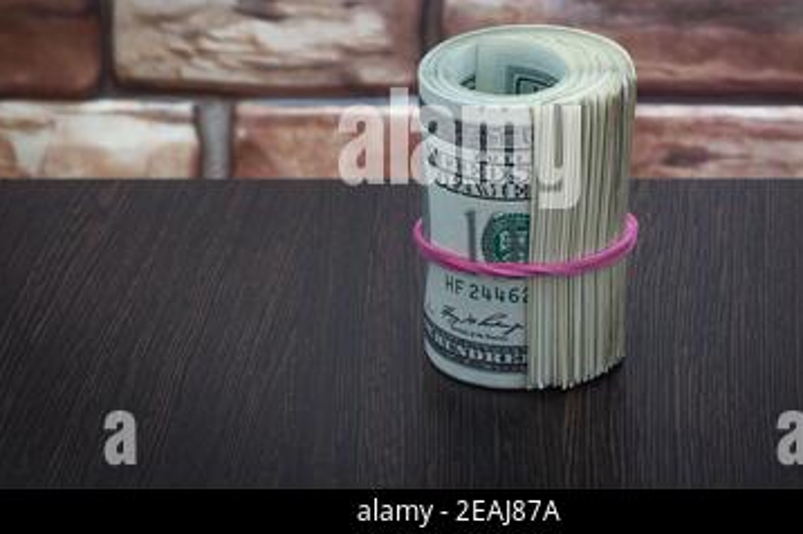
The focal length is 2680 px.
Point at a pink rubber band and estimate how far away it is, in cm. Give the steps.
Location: (530, 268)
Opposite edges: (427, 259), (633, 247)
Size in the image = √((633 − 427)² + (259 − 247)²) = 206 px
Physical size ≈ 4.5 cm
Depth = focal length × physical size ÷ size in the image = 2680 × 4.5 ÷ 206 = 58.5 cm
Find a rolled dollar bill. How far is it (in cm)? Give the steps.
Location: (523, 200)
Opposite edges: (523, 384), (528, 25)
Size in the image = √((528 − 523)² + (384 − 25)²) = 359 px
Physical size ≈ 7.6 cm
Depth = focal length × physical size ÷ size in the image = 2680 × 7.6 ÷ 359 = 56.7 cm
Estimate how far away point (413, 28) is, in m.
0.837
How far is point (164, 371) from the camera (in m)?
0.595
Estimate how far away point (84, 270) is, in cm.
64.0
